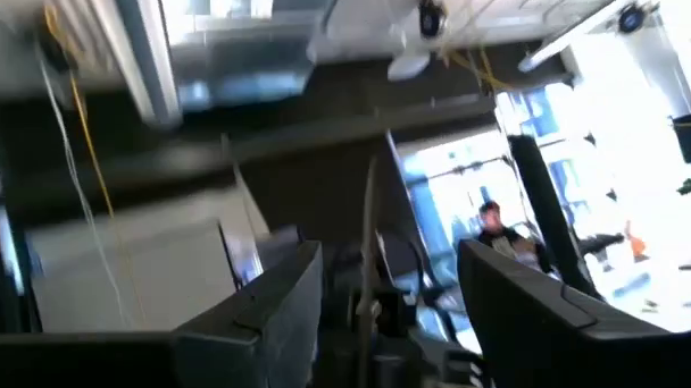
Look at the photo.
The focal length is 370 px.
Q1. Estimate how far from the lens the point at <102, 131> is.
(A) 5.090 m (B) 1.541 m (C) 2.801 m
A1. (C) 2.801 m

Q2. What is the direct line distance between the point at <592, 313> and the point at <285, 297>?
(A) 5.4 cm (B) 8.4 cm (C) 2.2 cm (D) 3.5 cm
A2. (A) 5.4 cm

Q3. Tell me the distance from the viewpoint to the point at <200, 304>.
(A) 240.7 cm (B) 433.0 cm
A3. (A) 240.7 cm

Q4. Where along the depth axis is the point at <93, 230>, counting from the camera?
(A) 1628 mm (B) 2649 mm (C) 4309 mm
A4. (B) 2649 mm

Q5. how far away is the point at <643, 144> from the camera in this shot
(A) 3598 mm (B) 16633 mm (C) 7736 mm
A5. (A) 3598 mm

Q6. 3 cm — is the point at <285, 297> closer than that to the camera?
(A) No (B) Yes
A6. (A) No

